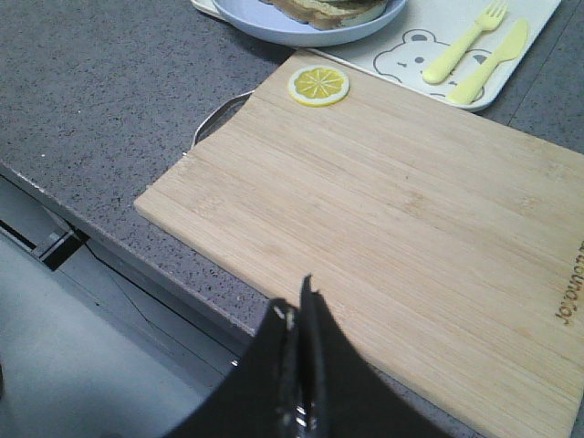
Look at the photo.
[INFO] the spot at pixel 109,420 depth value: 42.0in
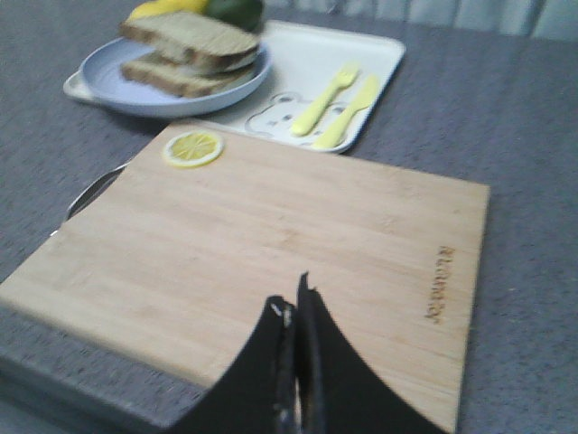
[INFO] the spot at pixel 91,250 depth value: 14.0in
